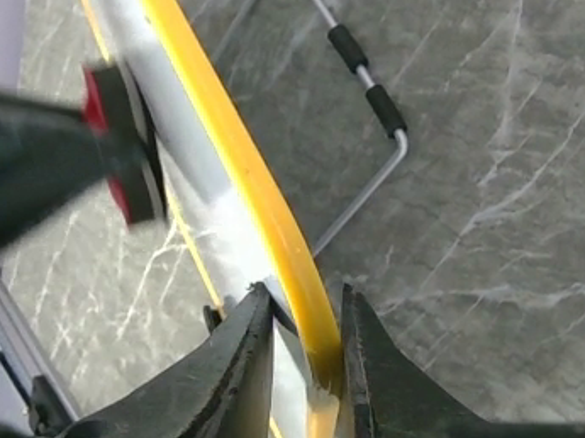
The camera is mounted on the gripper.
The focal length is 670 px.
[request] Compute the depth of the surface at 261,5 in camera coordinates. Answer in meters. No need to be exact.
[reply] ~0.40 meters.
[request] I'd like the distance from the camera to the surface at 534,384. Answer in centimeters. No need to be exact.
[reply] ~27 centimeters.
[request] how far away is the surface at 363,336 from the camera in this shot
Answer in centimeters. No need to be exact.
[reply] ~11 centimeters.
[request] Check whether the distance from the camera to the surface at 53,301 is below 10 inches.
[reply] No.
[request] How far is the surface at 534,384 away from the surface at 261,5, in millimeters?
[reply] ~262 millimeters.
